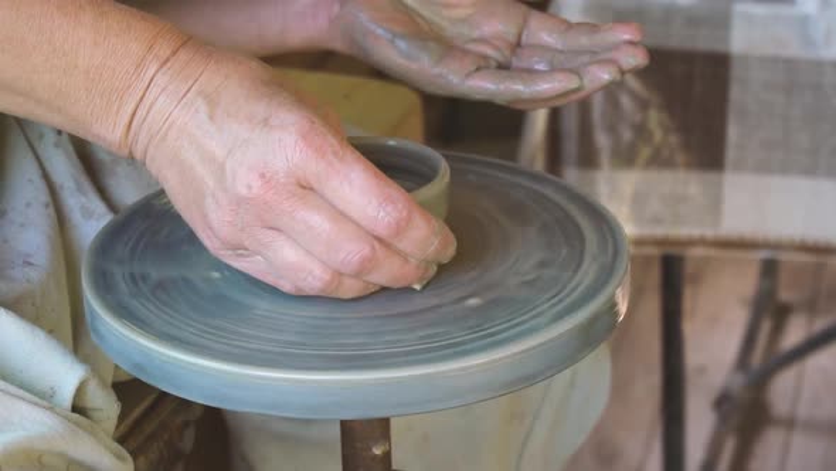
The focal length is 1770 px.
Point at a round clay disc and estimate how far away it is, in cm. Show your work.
Location: (381, 336)
Edge pixels: (92, 332), (624, 285)
Span in pixels = sqrt((624 - 92)**2 + (332 - 285)**2) = 534 px
True span ~ 29.5 cm
Depth = focal length * true span / span in pixels = 1770 * 29.5 / 534 = 97.8 cm
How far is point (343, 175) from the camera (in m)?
0.954
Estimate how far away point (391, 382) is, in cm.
91.7
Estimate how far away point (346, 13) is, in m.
1.299
